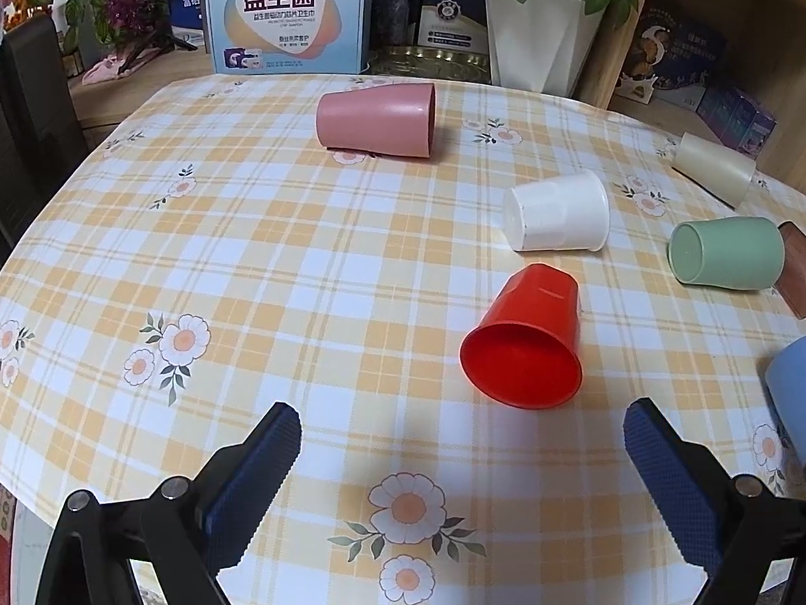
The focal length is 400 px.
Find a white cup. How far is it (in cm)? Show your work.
Position in the image: (565, 212)
Opposite edges: (556, 177), (556, 250)
Span in pixels = 250 - 177 = 73 px
Actual span ≈ 5.3 cm
Distance from the camera = focal length × actual span / span in pixels = 400 × 5.3 / 73 = 29.0 cm
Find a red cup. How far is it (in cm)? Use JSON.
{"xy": [522, 353], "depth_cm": 23.3}
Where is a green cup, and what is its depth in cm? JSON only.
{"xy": [735, 253], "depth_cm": 28.0}
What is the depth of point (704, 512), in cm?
6.1
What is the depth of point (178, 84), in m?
0.45
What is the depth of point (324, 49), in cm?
51.6
